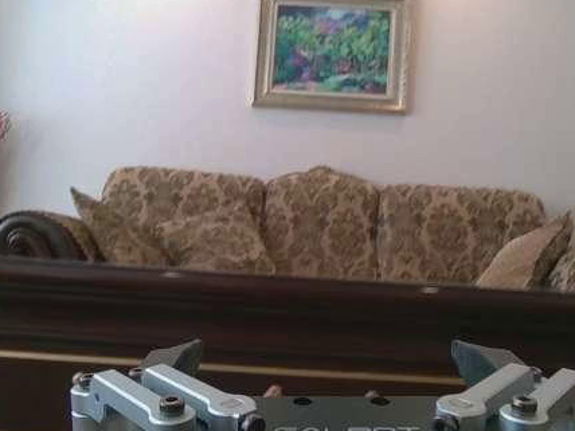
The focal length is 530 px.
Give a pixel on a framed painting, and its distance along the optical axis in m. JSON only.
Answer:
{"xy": [331, 49], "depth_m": 2.836}

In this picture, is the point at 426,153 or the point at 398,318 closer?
the point at 398,318

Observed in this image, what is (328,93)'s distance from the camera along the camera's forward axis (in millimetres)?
2818

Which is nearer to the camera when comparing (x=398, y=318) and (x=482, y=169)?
(x=398, y=318)

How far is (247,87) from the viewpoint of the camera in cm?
284.2

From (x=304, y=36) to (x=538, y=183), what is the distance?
1.46m

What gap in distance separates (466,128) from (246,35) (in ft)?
4.20

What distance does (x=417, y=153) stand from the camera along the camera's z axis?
9.071ft

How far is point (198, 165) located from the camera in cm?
280.9

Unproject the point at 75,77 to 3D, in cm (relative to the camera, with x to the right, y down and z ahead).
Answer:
(-114.4, -74.9, 289.0)

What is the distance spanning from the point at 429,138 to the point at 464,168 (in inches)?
9.45

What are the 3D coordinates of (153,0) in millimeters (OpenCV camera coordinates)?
(-729, -1177, 2920)

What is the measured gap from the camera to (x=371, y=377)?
0.58 m

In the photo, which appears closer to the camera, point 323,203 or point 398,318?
point 398,318

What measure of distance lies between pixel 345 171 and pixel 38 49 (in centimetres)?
180.4

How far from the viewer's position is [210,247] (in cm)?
215.5

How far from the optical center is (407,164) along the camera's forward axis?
108.73 inches

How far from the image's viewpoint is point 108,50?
9.510 feet
